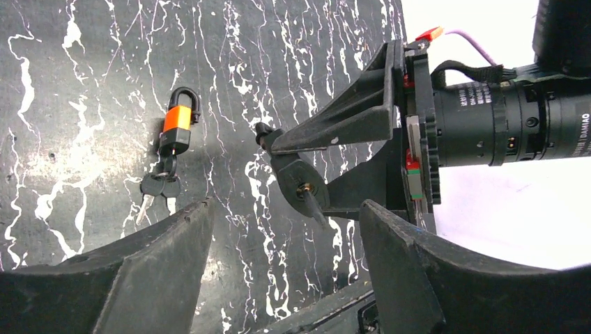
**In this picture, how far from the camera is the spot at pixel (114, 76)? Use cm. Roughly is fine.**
Roughly 30 cm from the viewpoint.

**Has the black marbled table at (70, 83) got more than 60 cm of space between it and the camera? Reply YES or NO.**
NO

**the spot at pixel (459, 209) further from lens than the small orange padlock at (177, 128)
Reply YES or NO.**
YES

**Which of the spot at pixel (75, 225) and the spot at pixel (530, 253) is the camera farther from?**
That's the spot at pixel (530, 253).

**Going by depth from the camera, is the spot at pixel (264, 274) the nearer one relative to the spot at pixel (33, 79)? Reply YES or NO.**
NO

